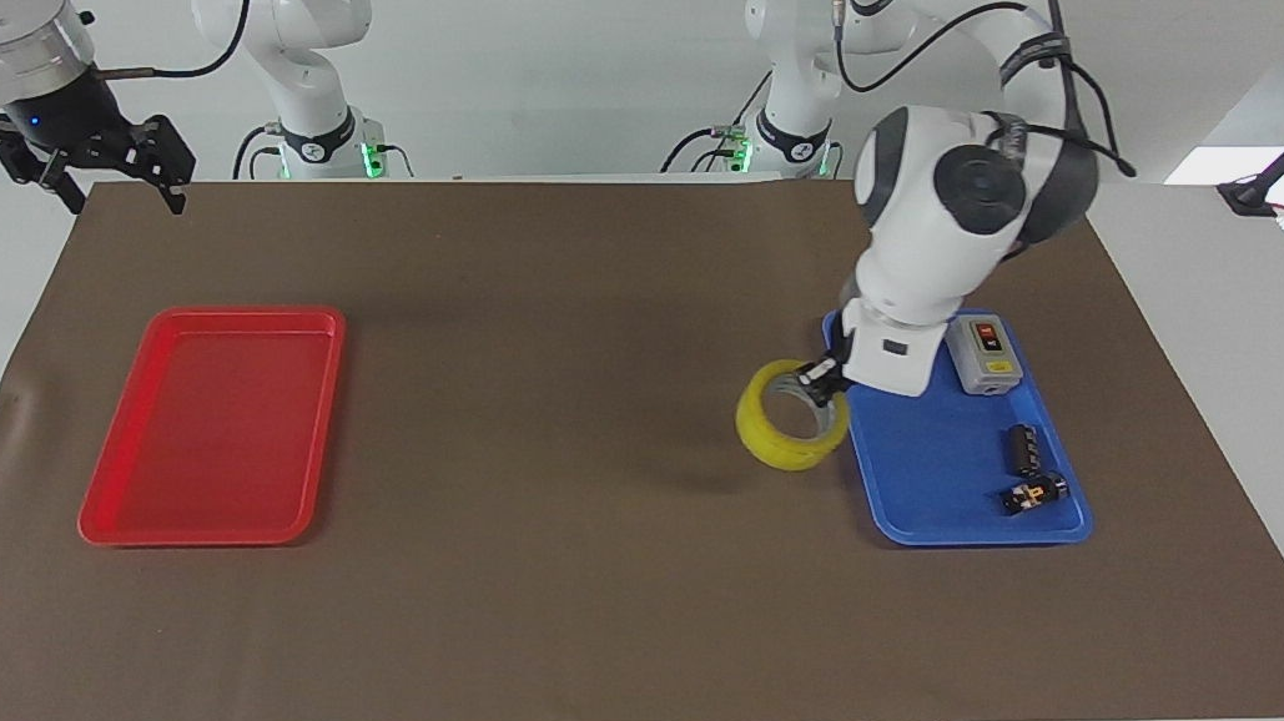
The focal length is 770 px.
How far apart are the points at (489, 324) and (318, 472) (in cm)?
30.3
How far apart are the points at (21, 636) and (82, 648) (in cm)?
6.9
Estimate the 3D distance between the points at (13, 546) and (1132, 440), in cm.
138.1
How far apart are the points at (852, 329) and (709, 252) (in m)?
0.519
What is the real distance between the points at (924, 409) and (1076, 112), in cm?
46.8
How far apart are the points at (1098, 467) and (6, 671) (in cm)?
128.6
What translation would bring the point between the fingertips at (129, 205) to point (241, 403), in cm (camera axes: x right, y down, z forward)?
-1.2, 21.2, 28.0
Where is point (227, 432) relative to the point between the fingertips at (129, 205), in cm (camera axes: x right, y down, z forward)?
-1.9, 24.6, 25.4
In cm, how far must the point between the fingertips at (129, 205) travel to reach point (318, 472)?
37.6
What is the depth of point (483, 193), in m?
1.233
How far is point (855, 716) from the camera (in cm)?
79.1
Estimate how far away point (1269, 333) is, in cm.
110.9
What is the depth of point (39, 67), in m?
0.537
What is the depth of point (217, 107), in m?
1.846
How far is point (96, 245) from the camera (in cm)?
114.8
